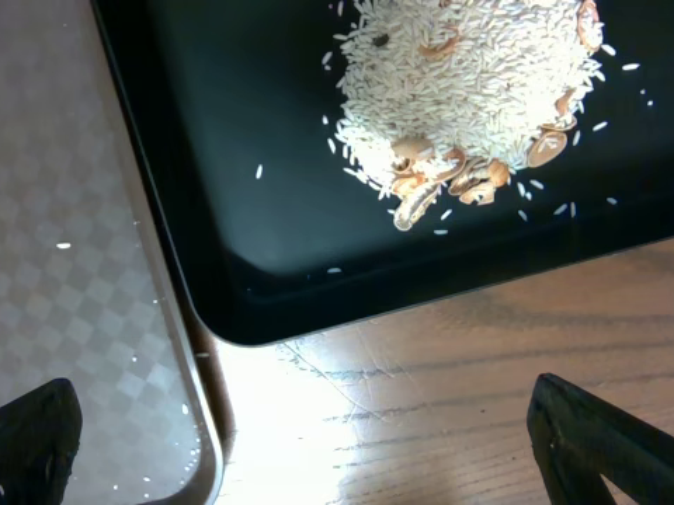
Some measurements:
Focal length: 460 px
In camera coordinates, point column 673, row 263 has a depth of 24 centimeters.
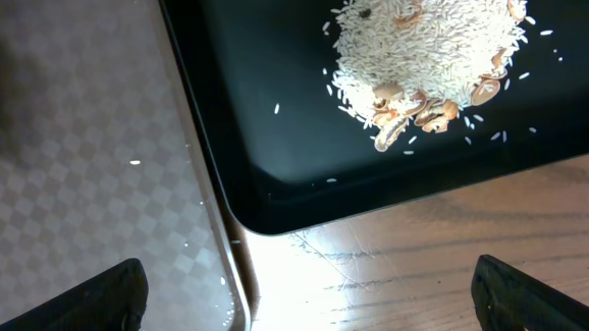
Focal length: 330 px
In camera coordinates, point column 383, row 126 has a depth of 22 centimeters.
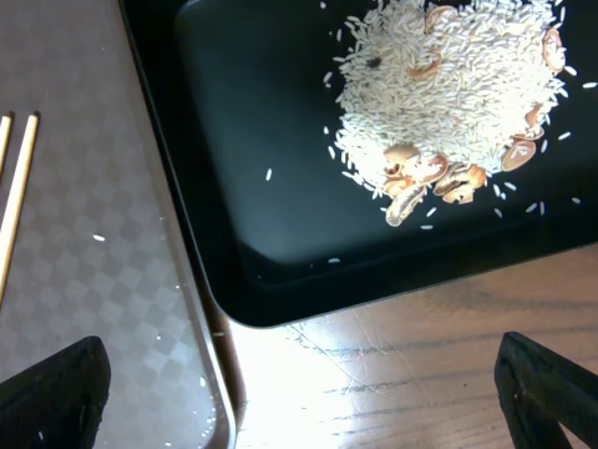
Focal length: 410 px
In camera coordinates, point column 201, row 46 has a depth of 22 centimeters.
